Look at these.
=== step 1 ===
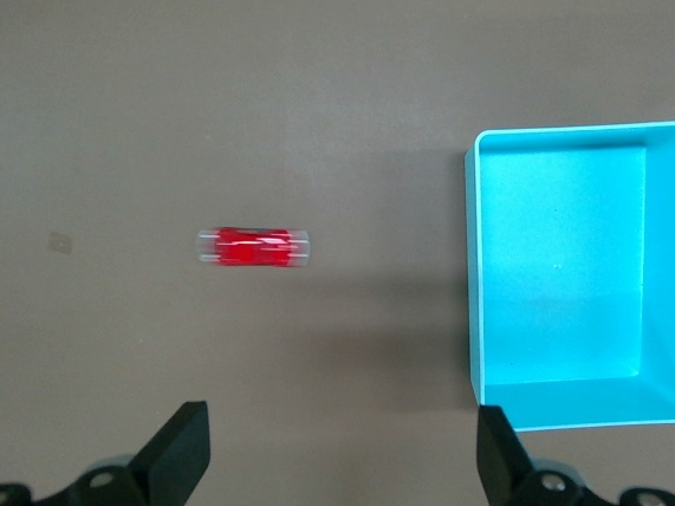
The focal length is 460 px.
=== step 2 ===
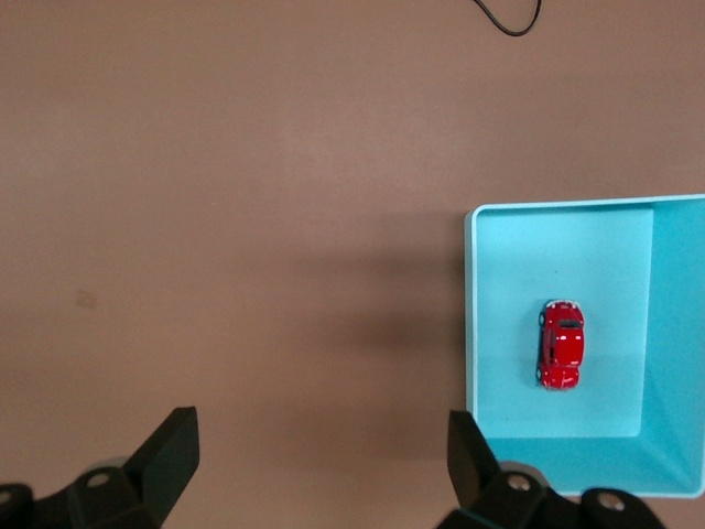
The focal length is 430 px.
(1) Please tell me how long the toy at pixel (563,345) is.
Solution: 107 millimetres.
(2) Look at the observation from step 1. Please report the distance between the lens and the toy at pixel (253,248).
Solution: 565 millimetres.
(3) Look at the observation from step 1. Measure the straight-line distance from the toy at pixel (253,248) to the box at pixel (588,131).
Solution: 401 millimetres.
